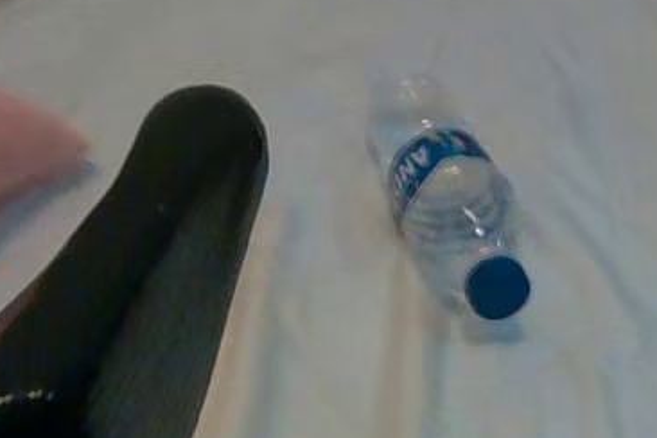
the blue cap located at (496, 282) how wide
0.028 m
